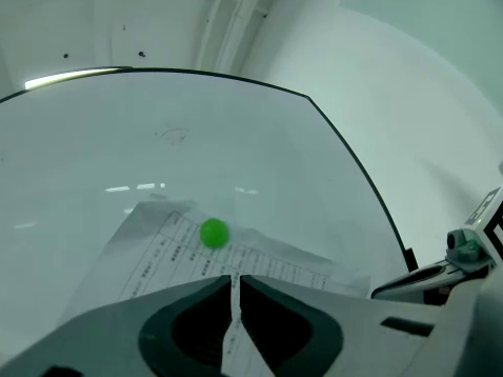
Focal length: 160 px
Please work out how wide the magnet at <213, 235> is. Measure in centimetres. 3.0 centimetres
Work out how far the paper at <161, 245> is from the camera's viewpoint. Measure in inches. 5.8 inches
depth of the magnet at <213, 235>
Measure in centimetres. 16.2 centimetres
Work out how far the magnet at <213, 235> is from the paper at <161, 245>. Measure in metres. 0.053 metres
